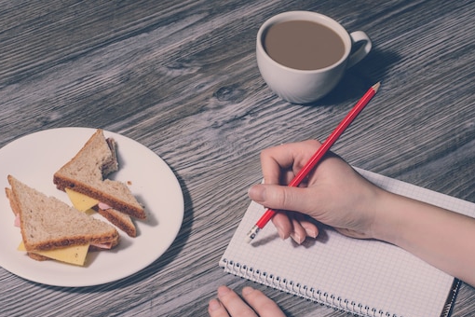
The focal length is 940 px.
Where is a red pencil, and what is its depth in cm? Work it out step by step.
Location: (317, 155)
Edge pixels: (248, 241), (378, 82)
Size in the image = √((378 - 248)² + (241 - 82)²) = 205 px
Real size ≈ 17.5 cm
Depth = focal length × real size / size in the image = 940 × 17.5 / 205 = 80.2 cm
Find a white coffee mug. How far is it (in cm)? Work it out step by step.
Location: (308, 78)
Edge pixels: (262, 75), (371, 42)
Size in the image = √((371 - 262)² + (75 - 42)²) = 114 px
Real size ≈ 10.6 cm
Depth = focal length × real size / size in the image = 940 × 10.6 / 114 = 87.4 cm
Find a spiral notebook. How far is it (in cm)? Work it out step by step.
Location: (353, 268)
Edge pixels: (224, 253), (457, 281)
Size in the image = √((457 - 224)² + (281 - 253)²) = 235 px
Real size ≈ 19.9 cm
Depth = focal length × real size / size in the image = 940 × 19.9 / 235 = 79.6 cm
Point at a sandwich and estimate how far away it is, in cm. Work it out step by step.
Location: (56, 227)
Edge pixels: (5, 192), (107, 249)
Size in the image = √((107 - 5)² + (249 - 192)²) = 117 px
Real size ≈ 9.7 cm
Depth = focal length × real size / size in the image = 940 × 9.7 / 117 = 77.9 cm
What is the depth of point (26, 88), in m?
0.91
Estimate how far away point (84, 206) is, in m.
0.81
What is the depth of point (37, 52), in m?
0.94
